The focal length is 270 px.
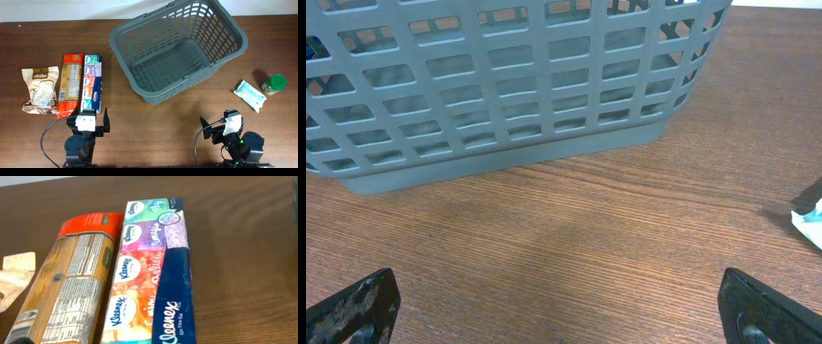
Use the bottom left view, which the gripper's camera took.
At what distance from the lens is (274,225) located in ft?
1.17

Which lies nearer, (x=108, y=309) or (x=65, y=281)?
(x=108, y=309)

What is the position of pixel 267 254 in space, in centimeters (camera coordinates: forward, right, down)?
(31.9, 14.7, -0.7)

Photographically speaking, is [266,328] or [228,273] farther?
[228,273]

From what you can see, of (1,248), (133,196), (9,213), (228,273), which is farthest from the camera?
(9,213)

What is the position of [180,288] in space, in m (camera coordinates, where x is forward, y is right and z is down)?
(0.240, 0.029, 0.025)

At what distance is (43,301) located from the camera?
30.4 centimetres

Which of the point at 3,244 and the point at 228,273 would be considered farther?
the point at 3,244

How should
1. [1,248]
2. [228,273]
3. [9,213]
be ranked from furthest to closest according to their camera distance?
[9,213] > [1,248] > [228,273]

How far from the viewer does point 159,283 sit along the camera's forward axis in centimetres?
25.0

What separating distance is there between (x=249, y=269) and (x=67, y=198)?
38.2 centimetres

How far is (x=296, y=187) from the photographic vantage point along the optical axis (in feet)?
0.86

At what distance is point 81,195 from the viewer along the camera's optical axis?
1.788 ft

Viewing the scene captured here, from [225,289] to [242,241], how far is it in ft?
0.28

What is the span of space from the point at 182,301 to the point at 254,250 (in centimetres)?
15.2

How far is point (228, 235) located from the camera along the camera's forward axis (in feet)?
1.19

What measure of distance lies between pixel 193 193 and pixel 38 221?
273 millimetres

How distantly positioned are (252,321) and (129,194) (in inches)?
13.42

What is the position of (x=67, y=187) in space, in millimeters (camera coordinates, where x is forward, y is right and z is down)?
(589, -165, -150)

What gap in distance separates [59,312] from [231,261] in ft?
0.66

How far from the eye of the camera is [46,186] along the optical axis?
24.14 inches

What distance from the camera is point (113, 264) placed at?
0.36 m

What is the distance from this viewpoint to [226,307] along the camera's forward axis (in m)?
0.28
